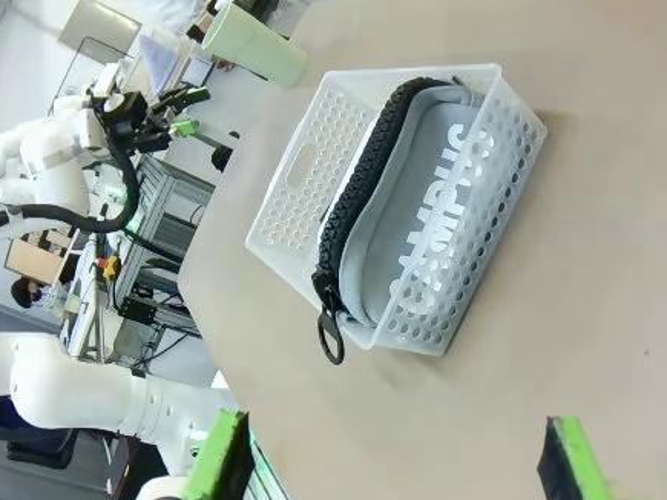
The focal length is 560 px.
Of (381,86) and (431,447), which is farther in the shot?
(381,86)

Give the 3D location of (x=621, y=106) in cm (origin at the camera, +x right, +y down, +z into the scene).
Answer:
(19.9, -10.0, 34.1)

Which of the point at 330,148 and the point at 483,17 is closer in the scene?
the point at 483,17

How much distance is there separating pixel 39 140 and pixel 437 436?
820mm

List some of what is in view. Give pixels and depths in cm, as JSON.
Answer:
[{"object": "basket", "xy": [308, 175], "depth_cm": 60.9}]

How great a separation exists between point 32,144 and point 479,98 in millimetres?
788

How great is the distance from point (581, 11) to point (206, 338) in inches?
25.87

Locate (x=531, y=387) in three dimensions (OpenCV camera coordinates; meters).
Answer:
(0.125, 0.087, 0.331)

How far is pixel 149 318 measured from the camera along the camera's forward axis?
2342 mm

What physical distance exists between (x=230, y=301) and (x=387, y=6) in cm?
46.6

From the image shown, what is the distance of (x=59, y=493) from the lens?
9.777ft

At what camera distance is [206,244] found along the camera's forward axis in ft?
3.16

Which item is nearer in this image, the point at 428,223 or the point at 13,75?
the point at 428,223

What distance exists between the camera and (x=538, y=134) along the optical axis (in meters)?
0.39

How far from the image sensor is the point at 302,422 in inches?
20.72

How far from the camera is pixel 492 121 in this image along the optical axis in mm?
358

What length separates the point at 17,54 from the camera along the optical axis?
379.0 centimetres

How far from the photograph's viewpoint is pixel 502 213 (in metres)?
0.39
